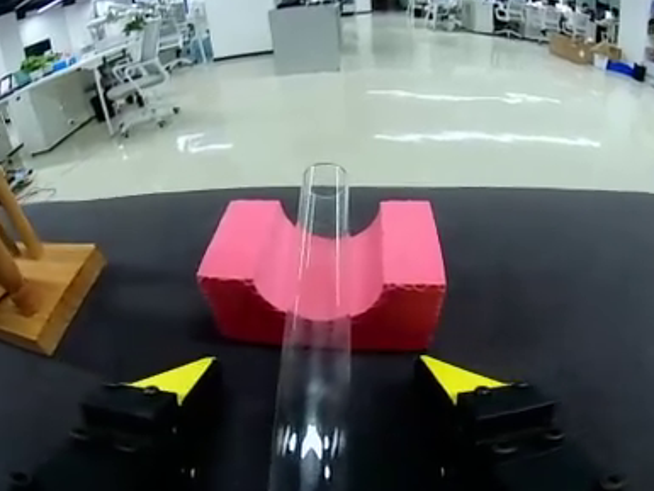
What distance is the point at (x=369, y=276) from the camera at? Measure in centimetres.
11.7
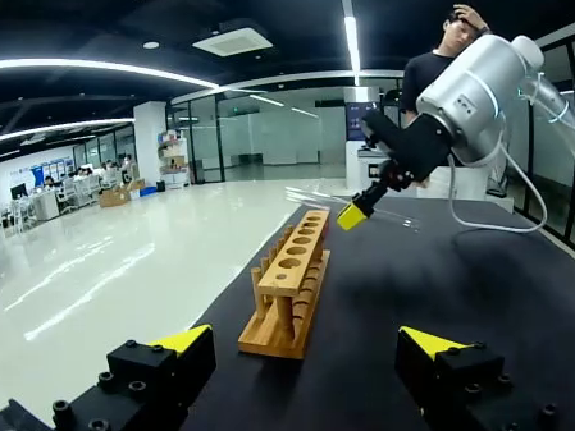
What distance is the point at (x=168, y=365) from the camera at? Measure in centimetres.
7.0
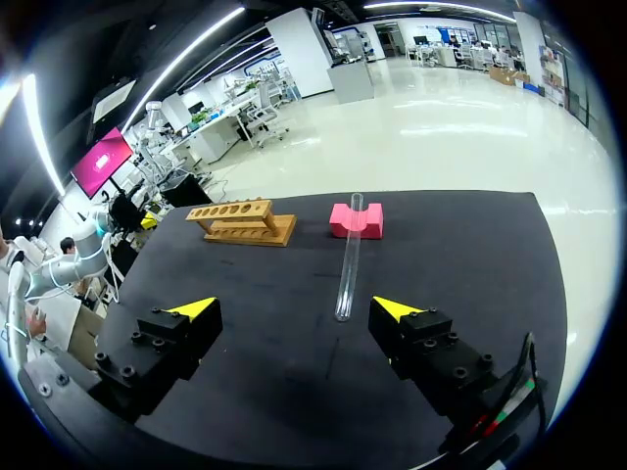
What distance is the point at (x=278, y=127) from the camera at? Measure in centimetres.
340.8
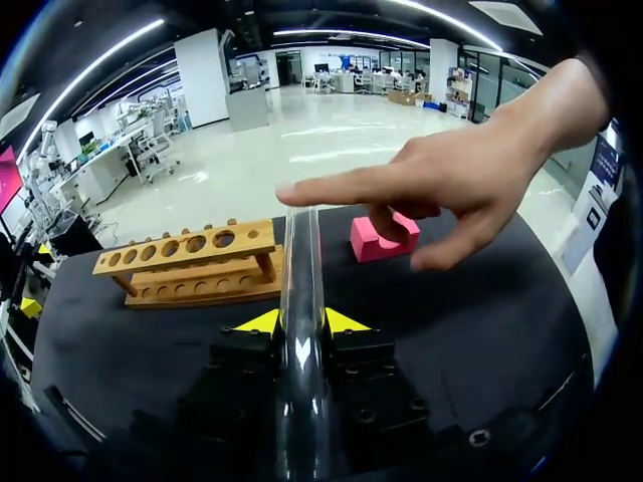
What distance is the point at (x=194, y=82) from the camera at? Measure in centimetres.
321.2
